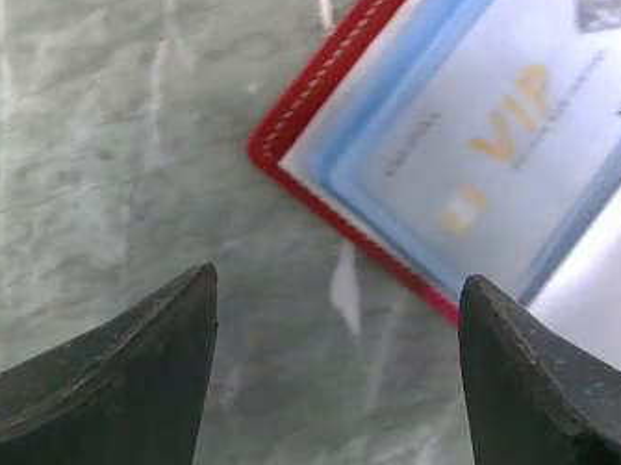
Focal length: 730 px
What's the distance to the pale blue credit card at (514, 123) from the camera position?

Roughly 6.6 in.

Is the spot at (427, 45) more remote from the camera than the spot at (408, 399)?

nope

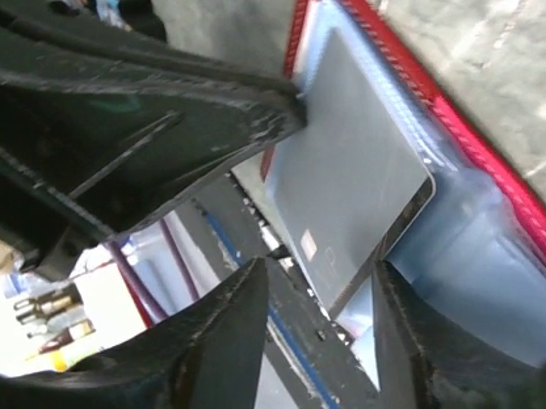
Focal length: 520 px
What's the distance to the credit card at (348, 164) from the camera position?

Roughly 5.8 in.

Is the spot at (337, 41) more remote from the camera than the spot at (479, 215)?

yep

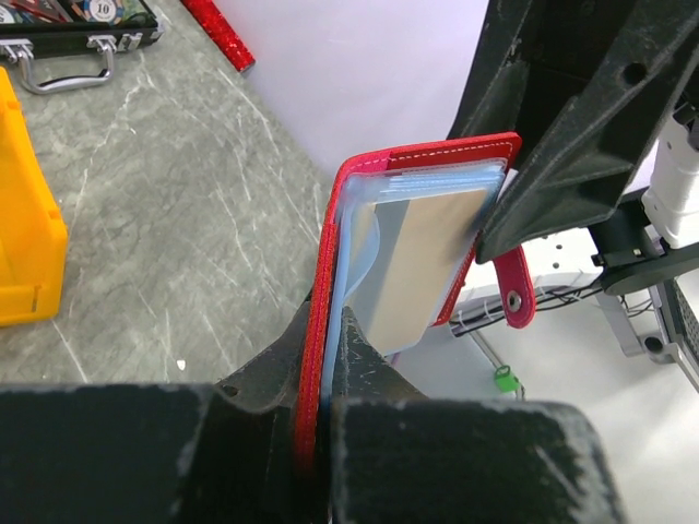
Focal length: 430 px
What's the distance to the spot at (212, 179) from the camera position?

Roughly 20.8 in.

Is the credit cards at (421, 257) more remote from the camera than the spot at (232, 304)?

nope

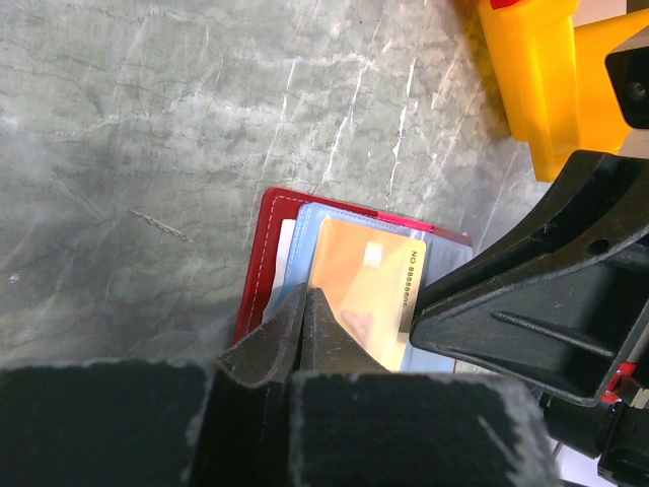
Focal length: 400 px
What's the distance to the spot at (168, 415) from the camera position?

Roughly 1.2 in.

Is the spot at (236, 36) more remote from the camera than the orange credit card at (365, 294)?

nope

